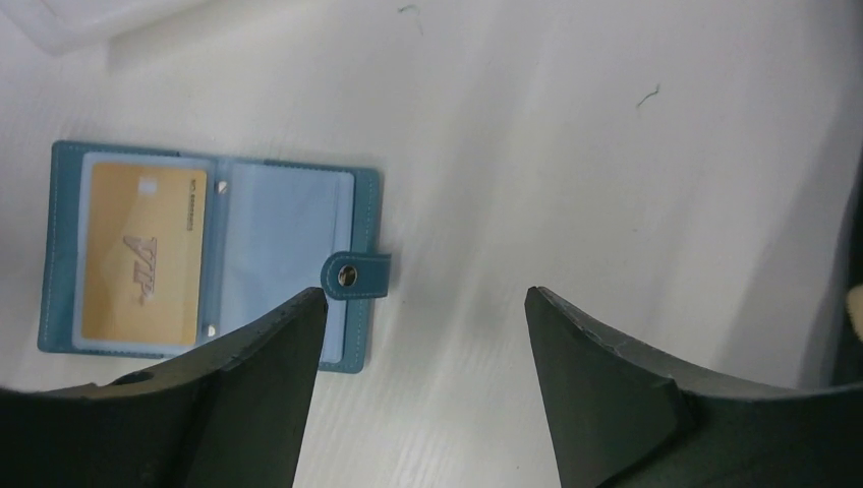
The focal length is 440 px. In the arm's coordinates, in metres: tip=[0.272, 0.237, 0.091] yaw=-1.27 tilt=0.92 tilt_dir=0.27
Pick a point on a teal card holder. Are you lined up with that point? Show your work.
Teal card holder: at (292, 212)
Going straight down, the gripper lands at: (419, 282)
Error right in the picture: about -0.062 m
Error up in the picture: about 0.035 m
Picture right, in the arm's axes = (cos(yaw), sin(yaw)) = (cos(-1.27), sin(-1.27)) = (0.296, -0.955)
Picture up, in the arm's axes = (-sin(yaw), cos(yaw)) = (0.955, 0.296)
Move = error right * picture right + error up * picture up = -0.062 * (0.296, -0.955) + 0.035 * (0.955, 0.296) = (0.015, 0.070) m
New position = tip + move = (0.272, 0.237) + (0.015, 0.070) = (0.287, 0.307) m
Length of the move = sqrt(0.015^2 + 0.070^2) = 0.072 m
Lined up (within 0.02 m)? 0.072 >= 0.02, so no
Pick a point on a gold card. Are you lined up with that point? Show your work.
Gold card: at (145, 228)
Going straight down, the gripper lands at: (419, 282)
Error right in the picture: about -0.131 m
Error up in the picture: about 0.026 m
Picture right, in the arm's axes = (cos(yaw), sin(yaw)) = (cos(-1.27), sin(-1.27)) = (0.296, -0.955)
Picture up, in the arm's axes = (-sin(yaw), cos(yaw)) = (0.955, 0.296)
Move = error right * picture right + error up * picture up = -0.131 * (0.296, -0.955) + 0.026 * (0.955, 0.296) = (-0.014, 0.133) m
New position = tip + move = (0.272, 0.237) + (-0.014, 0.133) = (0.258, 0.370) m
Length of the move = sqrt((-0.014)^2 + 0.133^2) = 0.134 m
Lined up (within 0.02 m)? 0.134 >= 0.02, so no
